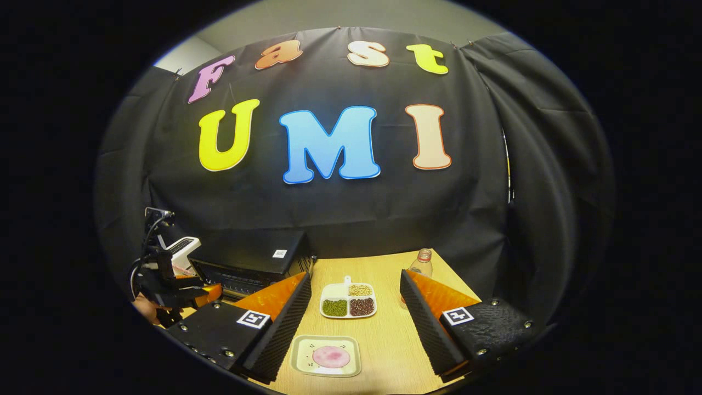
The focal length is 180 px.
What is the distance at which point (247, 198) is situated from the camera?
0.605m

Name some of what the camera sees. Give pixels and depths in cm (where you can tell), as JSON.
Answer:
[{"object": "small plate", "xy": [327, 356]}, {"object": "wooden table", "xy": [384, 340]}, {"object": "water bottle", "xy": [419, 265]}, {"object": "oven", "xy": [252, 260], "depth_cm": 36.5}]

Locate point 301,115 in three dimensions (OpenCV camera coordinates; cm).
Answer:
(-17.7, -34.7, 53.8)

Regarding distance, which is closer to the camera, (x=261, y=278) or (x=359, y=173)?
(x=261, y=278)

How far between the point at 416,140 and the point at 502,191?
0.509m

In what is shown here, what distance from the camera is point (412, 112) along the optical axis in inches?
21.80

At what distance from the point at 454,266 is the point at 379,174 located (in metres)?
0.598

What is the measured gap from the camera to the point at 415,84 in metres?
0.527

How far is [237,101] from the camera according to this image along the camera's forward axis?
1.595 feet

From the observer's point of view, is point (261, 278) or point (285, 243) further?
point (285, 243)

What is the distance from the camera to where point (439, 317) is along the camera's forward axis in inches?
2.63

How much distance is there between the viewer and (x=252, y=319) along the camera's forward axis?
0.058 metres

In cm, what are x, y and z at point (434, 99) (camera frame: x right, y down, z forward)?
(33.6, -46.9, 54.1)

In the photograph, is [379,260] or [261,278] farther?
[379,260]

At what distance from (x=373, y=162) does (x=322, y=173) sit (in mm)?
182

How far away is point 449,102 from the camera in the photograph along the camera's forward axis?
1.773 ft

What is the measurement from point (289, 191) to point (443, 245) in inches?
27.48

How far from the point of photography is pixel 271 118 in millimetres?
531
